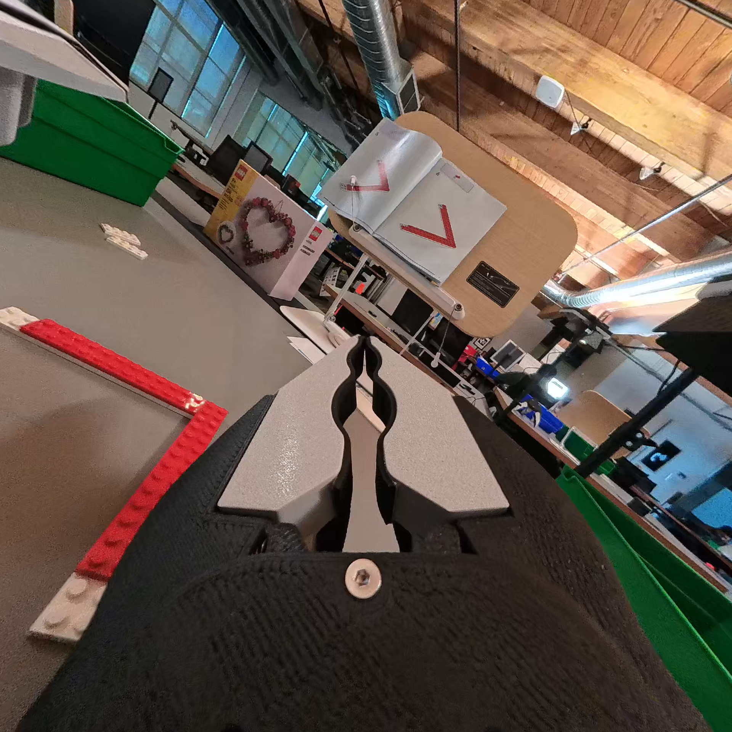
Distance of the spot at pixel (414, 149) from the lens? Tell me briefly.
Depth: 18.1 inches.
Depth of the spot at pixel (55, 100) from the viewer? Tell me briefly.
Around 12.0 inches.
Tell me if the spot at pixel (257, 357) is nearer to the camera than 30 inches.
Yes
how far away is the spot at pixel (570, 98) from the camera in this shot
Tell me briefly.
108.6 inches.
